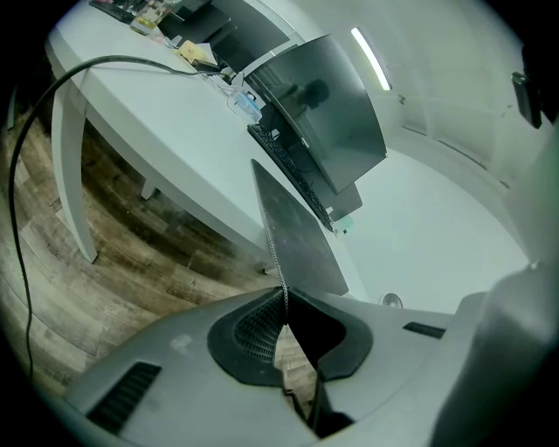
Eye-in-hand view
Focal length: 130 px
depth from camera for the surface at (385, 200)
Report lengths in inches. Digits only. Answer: 60.7
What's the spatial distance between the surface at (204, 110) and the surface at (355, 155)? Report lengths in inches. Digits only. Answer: 23.2
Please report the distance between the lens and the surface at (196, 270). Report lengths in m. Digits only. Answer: 0.693
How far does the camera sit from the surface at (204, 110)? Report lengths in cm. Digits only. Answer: 14.0
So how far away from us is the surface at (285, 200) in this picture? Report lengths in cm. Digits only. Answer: 21.1
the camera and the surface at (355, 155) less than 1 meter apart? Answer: Yes
